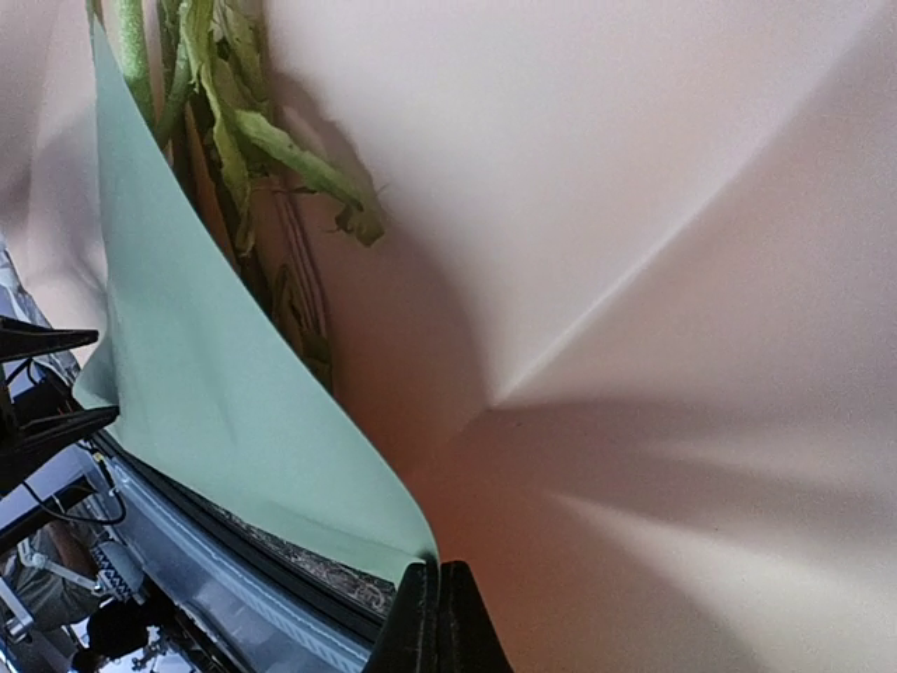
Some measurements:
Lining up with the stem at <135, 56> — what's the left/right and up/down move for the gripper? Translate 0.104 m left and 0.121 m up.
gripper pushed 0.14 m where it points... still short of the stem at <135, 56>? Nope
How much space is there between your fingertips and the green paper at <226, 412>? Something like 0.096 m.
